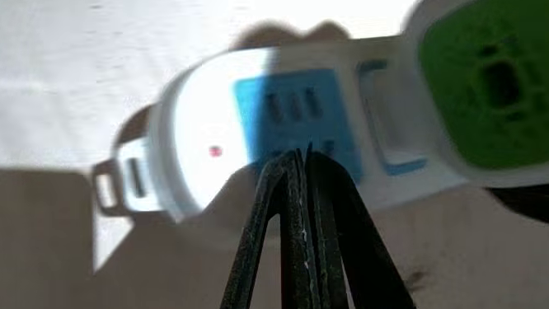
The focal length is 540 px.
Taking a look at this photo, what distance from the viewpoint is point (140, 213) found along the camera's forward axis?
0.681 feet

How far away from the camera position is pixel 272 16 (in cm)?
23.5

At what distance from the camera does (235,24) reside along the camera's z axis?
0.232m

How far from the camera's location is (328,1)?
0.247 meters

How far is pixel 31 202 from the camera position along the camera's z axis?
7.54 inches

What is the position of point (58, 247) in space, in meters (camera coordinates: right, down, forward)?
(-0.080, 0.035, 0.193)

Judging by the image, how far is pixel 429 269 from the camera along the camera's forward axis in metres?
0.269

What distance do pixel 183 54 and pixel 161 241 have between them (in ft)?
0.255

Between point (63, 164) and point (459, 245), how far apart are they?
0.648ft

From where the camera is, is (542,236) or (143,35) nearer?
(143,35)

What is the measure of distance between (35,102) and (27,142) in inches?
0.60

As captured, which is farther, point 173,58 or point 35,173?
point 173,58

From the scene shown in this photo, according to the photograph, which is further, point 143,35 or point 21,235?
point 143,35

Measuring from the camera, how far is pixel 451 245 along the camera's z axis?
27.6cm

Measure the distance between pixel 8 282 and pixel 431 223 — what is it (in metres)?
0.194

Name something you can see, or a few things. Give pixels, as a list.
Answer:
- strip (222,140)

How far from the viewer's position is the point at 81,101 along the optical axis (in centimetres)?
20.4

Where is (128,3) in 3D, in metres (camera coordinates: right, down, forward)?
(-0.059, -0.060, 0.217)
